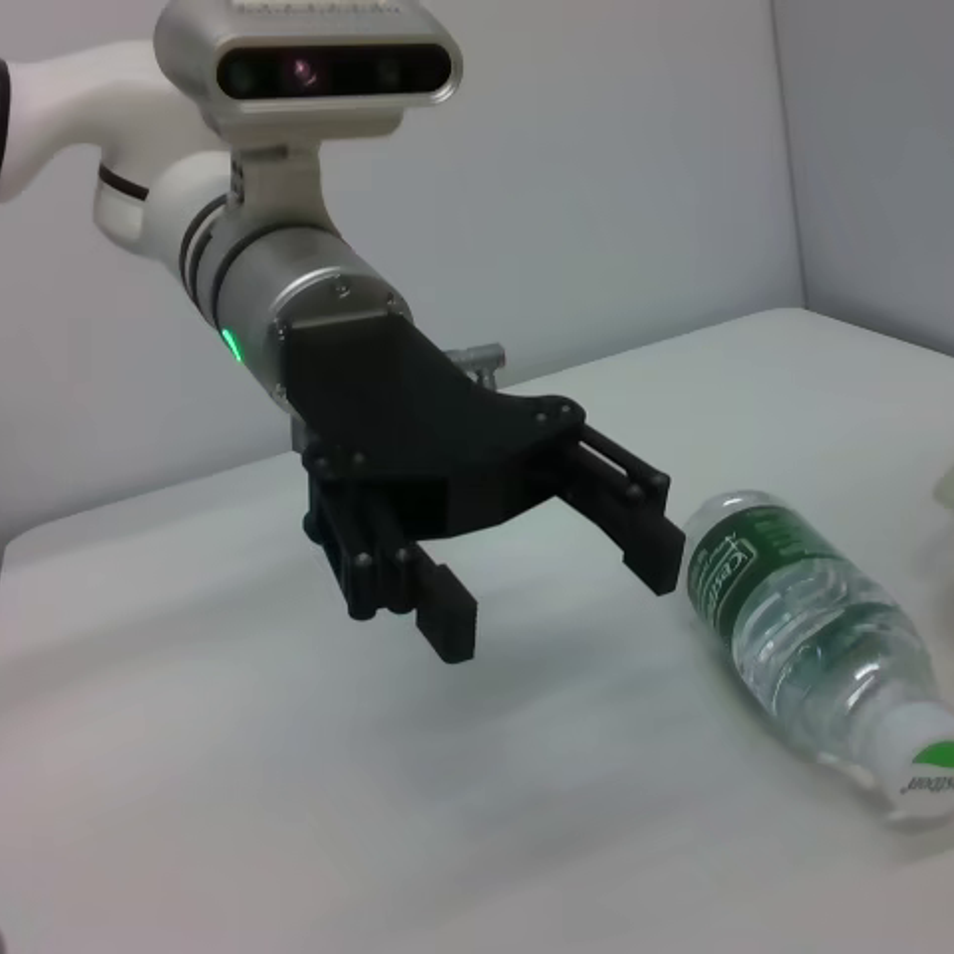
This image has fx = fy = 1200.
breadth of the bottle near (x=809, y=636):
0.06 m
